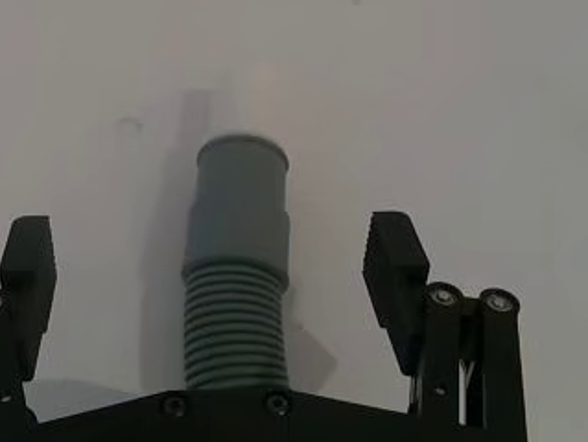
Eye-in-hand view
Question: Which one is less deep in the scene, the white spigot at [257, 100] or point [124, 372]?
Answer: Point [124, 372].

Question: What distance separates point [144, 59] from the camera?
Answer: 0.220 m.

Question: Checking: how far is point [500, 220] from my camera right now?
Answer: 0.208 m.

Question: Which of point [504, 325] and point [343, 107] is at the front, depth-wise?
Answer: Point [504, 325].

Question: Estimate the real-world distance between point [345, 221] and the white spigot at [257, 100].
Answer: 0.046 m.

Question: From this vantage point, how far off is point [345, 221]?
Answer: 0.203 m.

